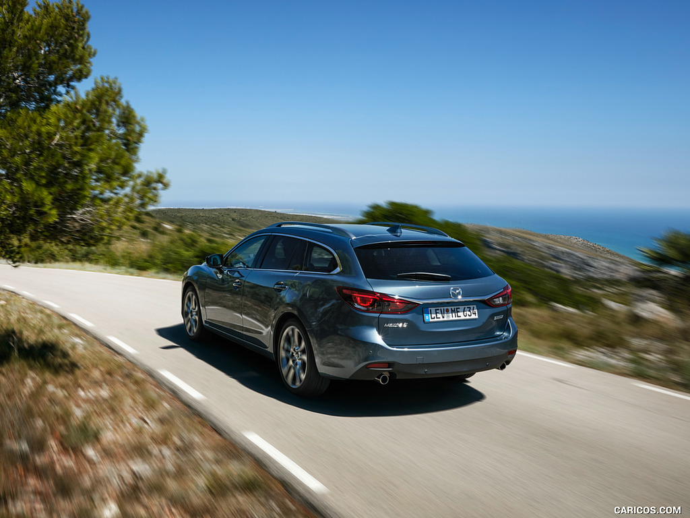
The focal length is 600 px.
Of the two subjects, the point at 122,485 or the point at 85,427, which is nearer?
the point at 122,485

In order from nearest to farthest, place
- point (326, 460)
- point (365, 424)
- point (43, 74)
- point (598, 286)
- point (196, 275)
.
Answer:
point (326, 460), point (365, 424), point (43, 74), point (196, 275), point (598, 286)

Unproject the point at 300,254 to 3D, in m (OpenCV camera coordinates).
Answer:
(-0.46, -0.05, 6.21)

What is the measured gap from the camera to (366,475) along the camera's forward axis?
4035 mm

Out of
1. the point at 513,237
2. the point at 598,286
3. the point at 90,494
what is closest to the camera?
the point at 90,494

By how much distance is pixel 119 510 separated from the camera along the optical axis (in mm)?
3262

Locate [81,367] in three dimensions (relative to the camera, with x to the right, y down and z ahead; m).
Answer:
(-2.79, 1.15, 6.35)

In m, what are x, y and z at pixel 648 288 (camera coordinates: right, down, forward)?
(5.18, 0.50, 10.25)

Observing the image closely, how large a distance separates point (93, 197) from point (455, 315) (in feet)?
12.4

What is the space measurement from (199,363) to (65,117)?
309 centimetres

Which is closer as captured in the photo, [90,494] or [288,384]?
[90,494]

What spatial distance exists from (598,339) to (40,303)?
396 inches

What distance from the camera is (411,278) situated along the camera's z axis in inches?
208

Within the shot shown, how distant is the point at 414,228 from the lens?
6.59 m

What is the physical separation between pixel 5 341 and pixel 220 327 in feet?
8.05

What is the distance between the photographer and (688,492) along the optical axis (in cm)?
385

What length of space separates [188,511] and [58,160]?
3.58 meters

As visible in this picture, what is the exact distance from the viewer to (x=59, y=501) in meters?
3.29

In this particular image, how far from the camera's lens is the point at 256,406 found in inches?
217

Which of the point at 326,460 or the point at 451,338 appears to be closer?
the point at 326,460

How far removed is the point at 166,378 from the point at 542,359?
476 centimetres

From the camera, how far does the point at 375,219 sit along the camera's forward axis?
53.2 feet

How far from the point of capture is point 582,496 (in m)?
3.75
